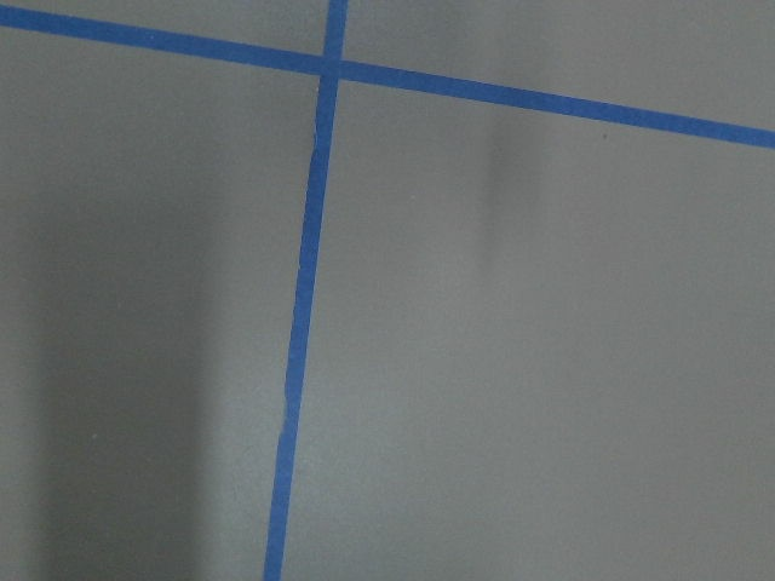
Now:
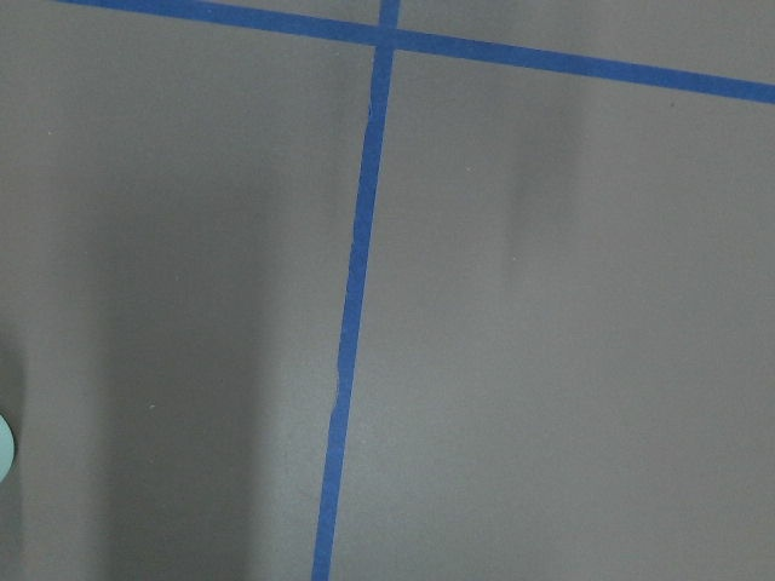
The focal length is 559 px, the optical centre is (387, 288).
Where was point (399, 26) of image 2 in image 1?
[343, 57]
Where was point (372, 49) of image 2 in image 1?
[317, 78]
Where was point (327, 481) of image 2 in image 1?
[275, 505]
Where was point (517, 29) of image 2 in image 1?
[458, 62]
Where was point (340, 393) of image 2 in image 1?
[288, 418]
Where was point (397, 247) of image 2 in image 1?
[344, 272]
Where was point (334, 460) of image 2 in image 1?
[283, 484]
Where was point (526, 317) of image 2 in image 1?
[469, 339]
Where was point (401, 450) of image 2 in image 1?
[349, 472]
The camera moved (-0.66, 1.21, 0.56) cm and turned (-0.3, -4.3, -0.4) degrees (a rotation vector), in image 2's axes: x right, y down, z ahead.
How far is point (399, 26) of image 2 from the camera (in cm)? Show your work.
Same point in image 1: (343, 57)
Lens distortion: small
Without the rotation = (343, 57) rotated by (0.3, 4.3, 0.4) degrees = (387, 54)
Disparity in y = 54 - 26 = 28 px
Pixels from centre = 54 - 288 = -234 px
Depth = (focal length · move down - pixels from centre · move ahead) / disparity = (559 · 1.21 - (-234) · 0.56) / 28 = (676.39 - (-131.04)) / 28 = 807.43 / 28 = 28.8 cm
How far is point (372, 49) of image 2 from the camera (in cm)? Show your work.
Same point in image 1: (317, 78)
Lens distortion: small
Without the rotation = (317, 78) rotated by (0.3, 4.3, 0.4) degrees = (361, 76)
Disparity in y = 76 - 49 = 27 px
Pixels from centre = 76 - 288 = -212 px
Depth = (focal length · move down - pixels from centre · move ahead) / disparity = (559 · 1.21 - (-212) · 0.56) / 27 = (676.39 - (-118.72)) / 27 = 795.11 / 27 = 29.4 cm
